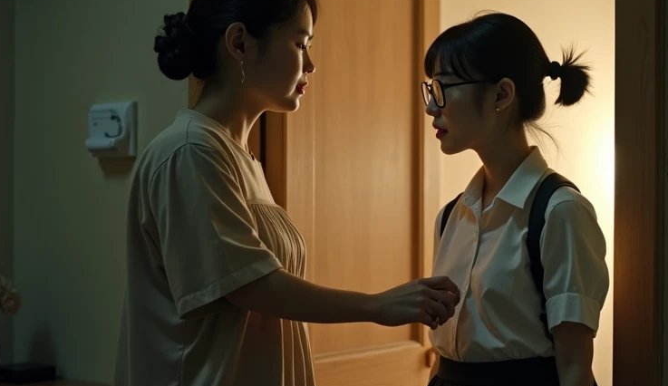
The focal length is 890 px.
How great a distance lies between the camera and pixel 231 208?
143cm

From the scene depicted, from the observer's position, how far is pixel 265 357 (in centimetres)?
151

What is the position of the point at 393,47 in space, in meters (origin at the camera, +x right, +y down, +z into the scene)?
(0.16, -0.39, 2.35)

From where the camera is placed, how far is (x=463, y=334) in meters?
1.54

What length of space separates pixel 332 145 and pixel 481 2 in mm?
1059

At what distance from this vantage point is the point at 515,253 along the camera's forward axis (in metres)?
1.50

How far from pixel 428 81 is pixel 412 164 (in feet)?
0.80

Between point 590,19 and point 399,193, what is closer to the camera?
point 399,193

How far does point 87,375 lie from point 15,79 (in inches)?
33.2

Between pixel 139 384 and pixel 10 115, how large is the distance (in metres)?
1.26

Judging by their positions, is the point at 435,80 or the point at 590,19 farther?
the point at 590,19

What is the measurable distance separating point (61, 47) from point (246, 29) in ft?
3.33

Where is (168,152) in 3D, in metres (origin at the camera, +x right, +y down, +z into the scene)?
(-0.27, -0.06, 1.45)

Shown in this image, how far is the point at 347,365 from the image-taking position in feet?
7.04

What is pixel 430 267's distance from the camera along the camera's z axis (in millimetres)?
2470

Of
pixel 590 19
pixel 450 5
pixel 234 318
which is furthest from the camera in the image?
pixel 590 19

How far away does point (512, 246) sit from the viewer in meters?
1.51

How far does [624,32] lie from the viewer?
1548mm

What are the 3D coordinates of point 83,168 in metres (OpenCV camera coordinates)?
(-0.63, -0.06, 2.30)

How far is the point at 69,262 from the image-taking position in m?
2.32

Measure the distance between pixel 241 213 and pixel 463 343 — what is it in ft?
1.48

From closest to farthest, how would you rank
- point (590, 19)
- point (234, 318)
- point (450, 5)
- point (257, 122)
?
1. point (234, 318)
2. point (257, 122)
3. point (450, 5)
4. point (590, 19)

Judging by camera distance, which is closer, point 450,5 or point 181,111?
point 181,111
